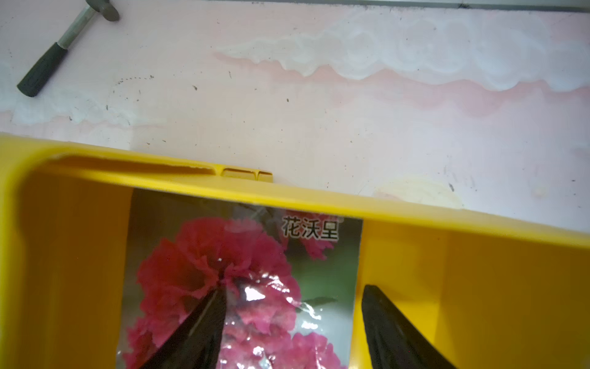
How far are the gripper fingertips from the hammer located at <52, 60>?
0.420 m
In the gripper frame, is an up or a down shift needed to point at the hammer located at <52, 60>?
up
